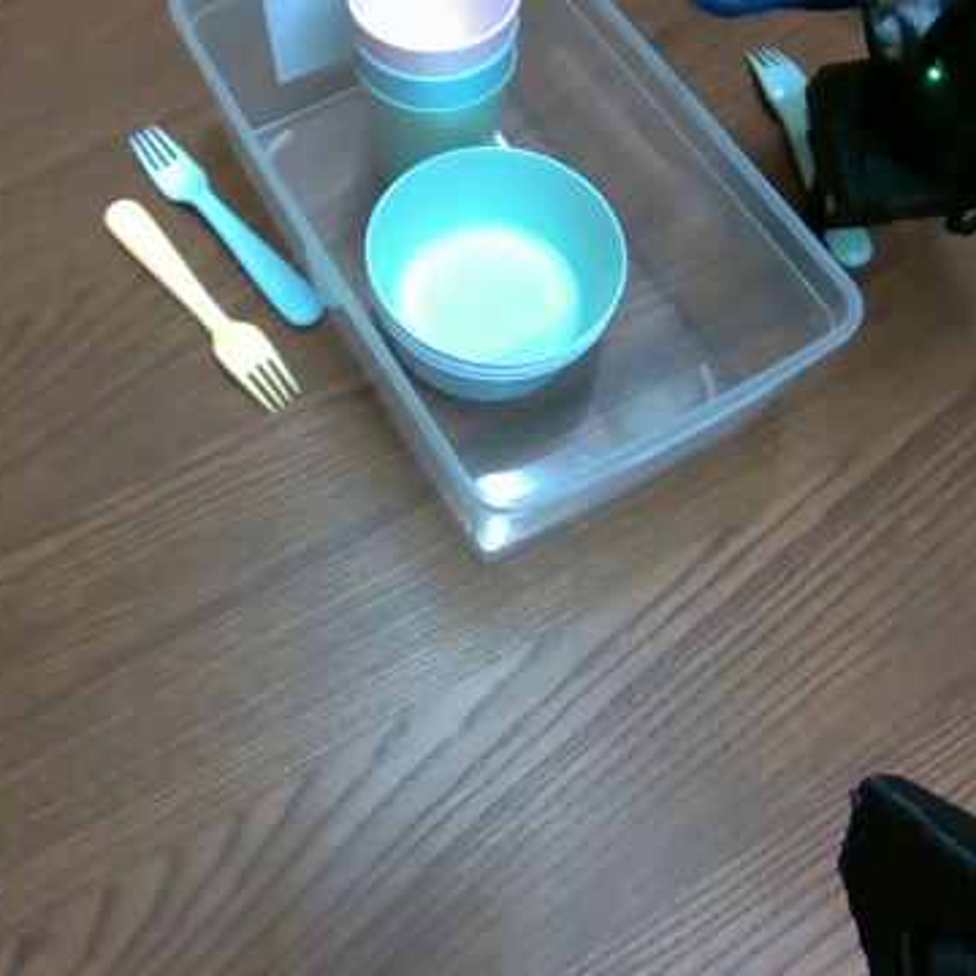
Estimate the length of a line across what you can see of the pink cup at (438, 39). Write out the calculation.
Actual span: about 6.6 cm
Edges: (356, 39), (508, 39)
Apparent span = 508 - 356 = 152 px
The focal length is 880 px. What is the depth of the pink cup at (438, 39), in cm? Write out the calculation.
Distance from the camera = focal length * actual span / apparent span = 880 * 6.6 / 152 = 38.2 cm
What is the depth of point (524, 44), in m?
0.492
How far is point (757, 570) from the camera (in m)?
0.414
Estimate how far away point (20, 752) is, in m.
0.390
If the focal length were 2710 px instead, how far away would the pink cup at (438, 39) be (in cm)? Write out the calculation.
Distance from the camera = focal length * actual span / apparent span = 2710 * 6.6 / 152 = 117.7 cm
